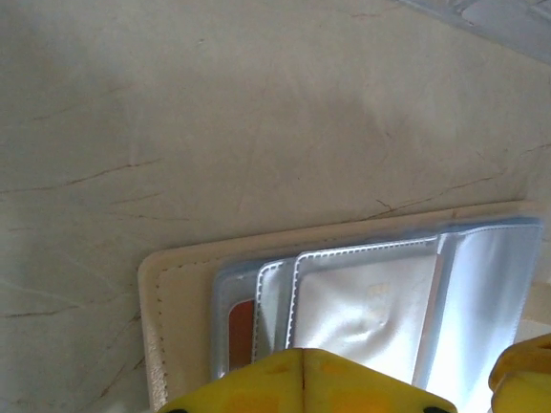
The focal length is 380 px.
| the orange-red card left or right of hand | left |
